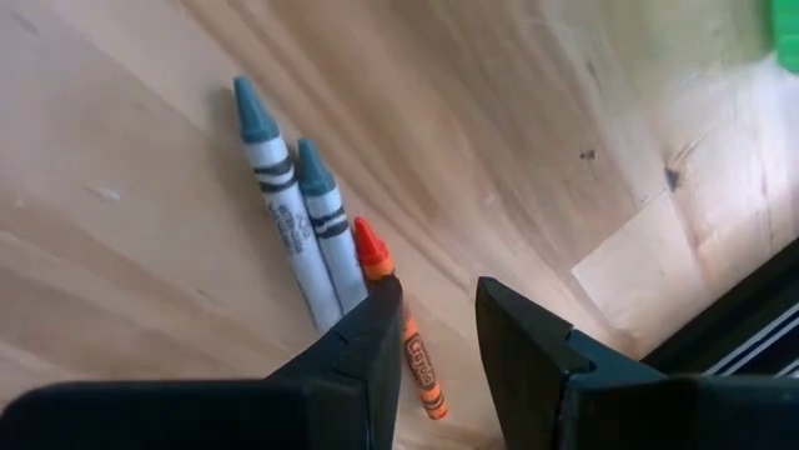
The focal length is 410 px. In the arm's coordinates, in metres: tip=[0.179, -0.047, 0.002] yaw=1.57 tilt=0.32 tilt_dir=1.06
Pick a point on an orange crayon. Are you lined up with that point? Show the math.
Orange crayon: pixel (372, 249)
Where the gripper would land: (426, 260)
Gap right in the image ≈ -0.018 m
Gap up in the image ≈ 0.011 m
Image right, in the arm's axes = (cos(yaw), sin(yaw)) = (cos(1.57), sin(1.57)) = (0.001, 1.000)
Image up, in the arm's axes = (-sin(yaw), cos(yaw)) = (-1.000, 0.001)
Move = gap right × image right + gap up × image up = -0.018 × (0.001, 1.000) + 0.011 × (-1.000, 0.001) = (-0.011, -0.018) m
New position = tip + move = (0.179, -0.047) + (-0.011, -0.018) = (0.168, -0.065) m
Length of the move = √((-0.011)² + (-0.018)²) = 0.021 m
Lined up (within 0.02 m)? 0.021 ≥ 0.02, so no
